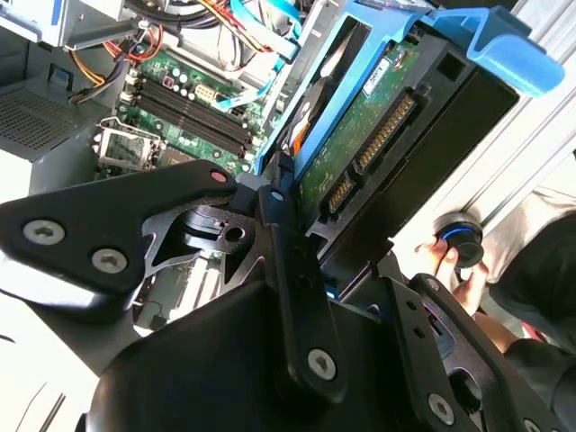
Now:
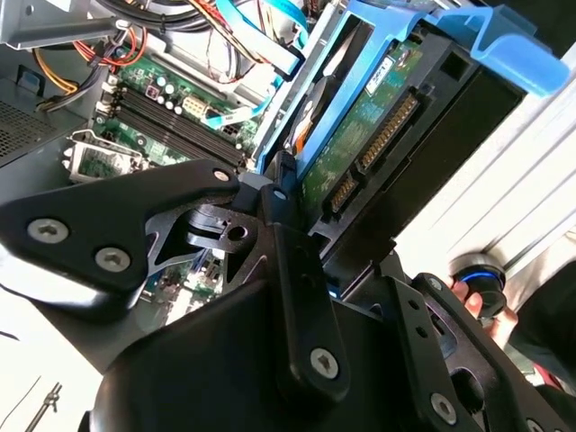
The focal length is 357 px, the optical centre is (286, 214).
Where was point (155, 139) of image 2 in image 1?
[171, 123]
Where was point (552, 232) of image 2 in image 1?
[522, 189]
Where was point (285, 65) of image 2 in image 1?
[287, 51]
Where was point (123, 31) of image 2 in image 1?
[143, 31]
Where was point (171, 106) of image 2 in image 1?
[185, 93]
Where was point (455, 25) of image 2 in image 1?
moved
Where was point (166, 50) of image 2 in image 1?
[179, 45]
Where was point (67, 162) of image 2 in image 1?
[96, 147]
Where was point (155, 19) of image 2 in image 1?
[172, 19]
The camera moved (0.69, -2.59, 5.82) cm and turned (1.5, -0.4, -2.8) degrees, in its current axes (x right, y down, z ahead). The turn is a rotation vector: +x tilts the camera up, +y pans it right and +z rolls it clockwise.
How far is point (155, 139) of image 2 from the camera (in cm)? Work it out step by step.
Same point in image 1: (171, 123)
Lens distortion: small
Without the rotation = (171, 123) rotated by (-1.5, 0.4, 2.8) degrees = (179, 128)
Shift in x = 179 − 155 = 24 px
Pixels from centre = 179 − 286 = -107 px
Depth = (focal length × move right − pixels from centre × move ahead) ÷ shift = (357 × 0.69 − (-107) × 5.82) ÷ 24 = (246.33 − (-622.74)) ÷ 24 = 869.07 ÷ 24 = 36.2 cm
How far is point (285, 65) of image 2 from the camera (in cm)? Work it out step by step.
Same point in image 1: (287, 51)
Lens distortion: small
Without the rotation = (287, 51) rotated by (-1.5, 0.4, 2.8) degrees = (297, 62)
Shift in x = 297 − 285 = 12 px
Pixels from centre = 297 − 286 = 11 px
Depth = (focal length × move right − pixels from centre × move ahead) ÷ shift = (357 × 0.69 − 11 × 5.82) ÷ 12 = (246.33 − 64.02) ÷ 12 = 182.31 ÷ 12 = 15.2 cm
